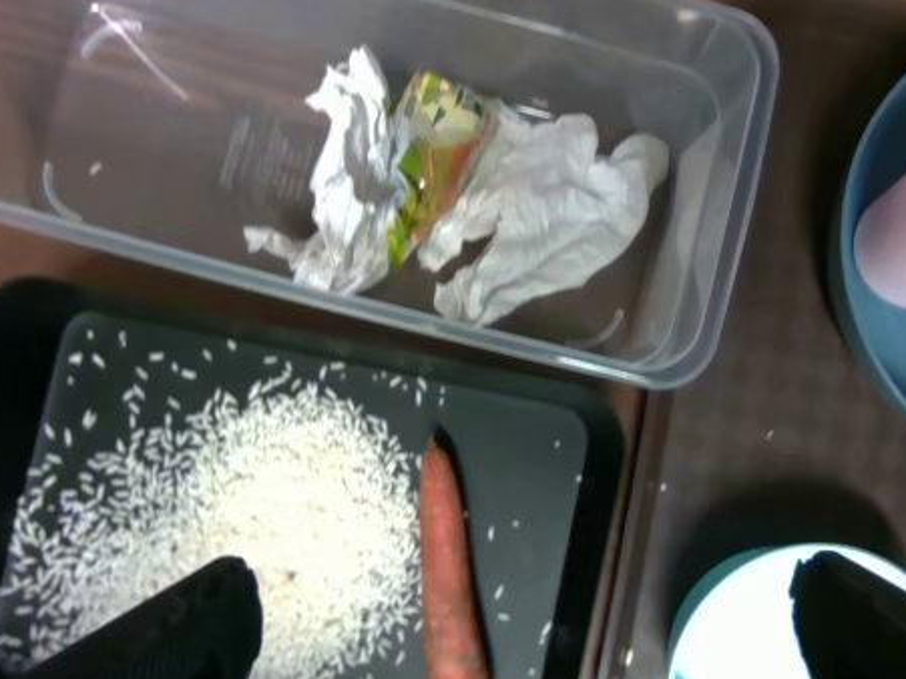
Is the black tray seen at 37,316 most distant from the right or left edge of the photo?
Right
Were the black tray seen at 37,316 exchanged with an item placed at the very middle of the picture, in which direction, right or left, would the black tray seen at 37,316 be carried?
Right
